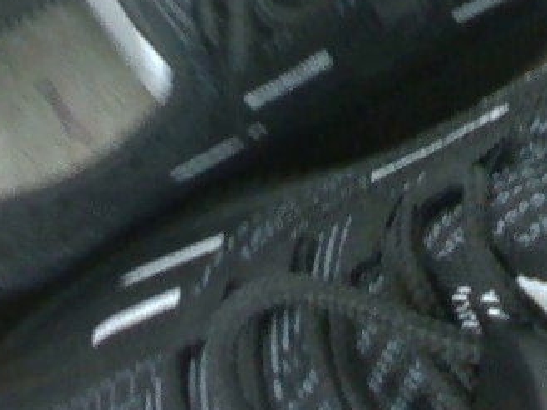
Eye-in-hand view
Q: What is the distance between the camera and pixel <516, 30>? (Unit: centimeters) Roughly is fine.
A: around 28 centimeters
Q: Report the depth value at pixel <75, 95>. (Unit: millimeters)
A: around 285 millimeters
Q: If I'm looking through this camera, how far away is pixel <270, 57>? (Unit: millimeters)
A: around 224 millimeters
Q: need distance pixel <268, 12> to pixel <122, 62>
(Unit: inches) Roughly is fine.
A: around 3 inches
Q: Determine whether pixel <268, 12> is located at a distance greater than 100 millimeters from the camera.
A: yep
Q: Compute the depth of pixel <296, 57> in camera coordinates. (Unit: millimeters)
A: around 229 millimeters
